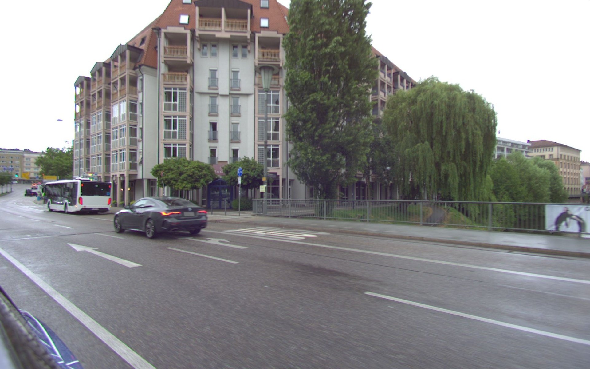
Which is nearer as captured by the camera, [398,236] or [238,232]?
[398,236]

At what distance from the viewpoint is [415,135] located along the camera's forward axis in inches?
1289

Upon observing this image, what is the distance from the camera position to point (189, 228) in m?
9.16

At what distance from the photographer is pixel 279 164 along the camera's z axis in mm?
31867

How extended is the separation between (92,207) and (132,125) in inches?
529

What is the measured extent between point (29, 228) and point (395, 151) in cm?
2740

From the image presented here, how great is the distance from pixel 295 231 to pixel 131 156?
3211cm

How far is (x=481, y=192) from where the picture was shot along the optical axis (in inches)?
1310

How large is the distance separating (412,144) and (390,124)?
4124 mm

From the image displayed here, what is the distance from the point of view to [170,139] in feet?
102

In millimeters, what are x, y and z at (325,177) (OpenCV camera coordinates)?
(2587, -394, 22629)

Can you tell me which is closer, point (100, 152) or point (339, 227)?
point (339, 227)

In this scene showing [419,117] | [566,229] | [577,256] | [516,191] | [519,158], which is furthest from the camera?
[519,158]

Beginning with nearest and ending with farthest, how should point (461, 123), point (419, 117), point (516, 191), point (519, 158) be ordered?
point (461, 123)
point (419, 117)
point (516, 191)
point (519, 158)

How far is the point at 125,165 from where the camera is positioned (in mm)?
34701

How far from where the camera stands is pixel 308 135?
2028 centimetres

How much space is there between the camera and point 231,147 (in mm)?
32997

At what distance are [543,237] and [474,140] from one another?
25.0 metres

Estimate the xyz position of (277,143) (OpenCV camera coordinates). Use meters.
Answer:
(-1.33, -4.00, 31.91)

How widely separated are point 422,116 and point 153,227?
29207 mm

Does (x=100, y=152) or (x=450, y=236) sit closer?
(x=450, y=236)

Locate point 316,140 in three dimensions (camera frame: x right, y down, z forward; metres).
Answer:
(1.73, -2.83, 20.77)

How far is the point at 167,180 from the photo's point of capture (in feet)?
88.0
